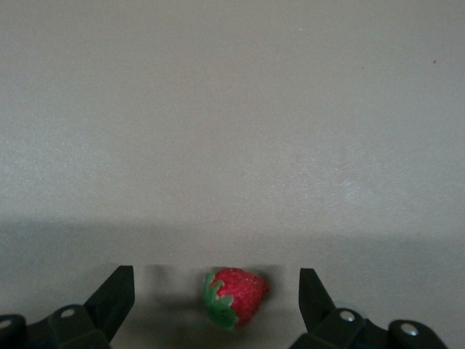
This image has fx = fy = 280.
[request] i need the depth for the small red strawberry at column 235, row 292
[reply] 14.6 cm or so.
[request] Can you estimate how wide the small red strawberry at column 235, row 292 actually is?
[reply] Looks like 3.2 cm.
